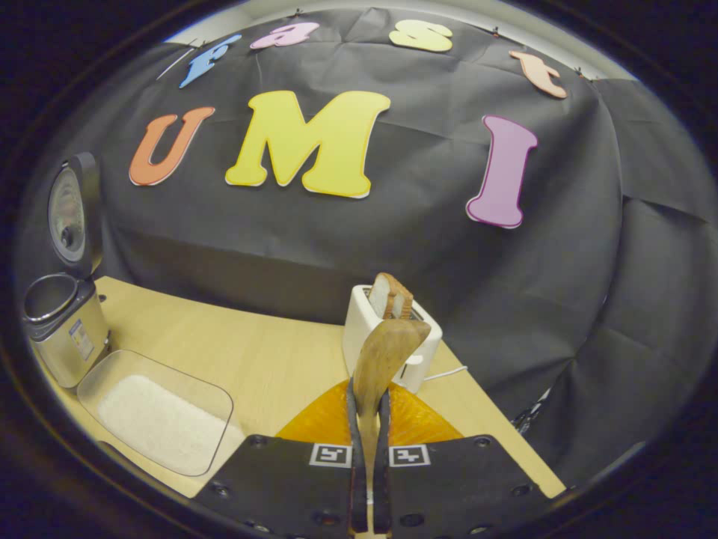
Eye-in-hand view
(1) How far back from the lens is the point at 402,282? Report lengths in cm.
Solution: 56.2 centimetres
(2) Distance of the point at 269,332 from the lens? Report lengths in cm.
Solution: 52.2 centimetres
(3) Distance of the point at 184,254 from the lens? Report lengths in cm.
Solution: 55.3 centimetres
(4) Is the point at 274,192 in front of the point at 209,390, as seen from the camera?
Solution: no
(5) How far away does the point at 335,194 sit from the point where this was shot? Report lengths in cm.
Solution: 50.8 centimetres
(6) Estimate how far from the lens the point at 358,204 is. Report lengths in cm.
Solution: 51.3 centimetres
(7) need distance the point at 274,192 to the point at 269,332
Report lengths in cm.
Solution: 36.6 centimetres
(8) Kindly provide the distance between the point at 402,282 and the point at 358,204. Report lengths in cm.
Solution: 22.2 centimetres
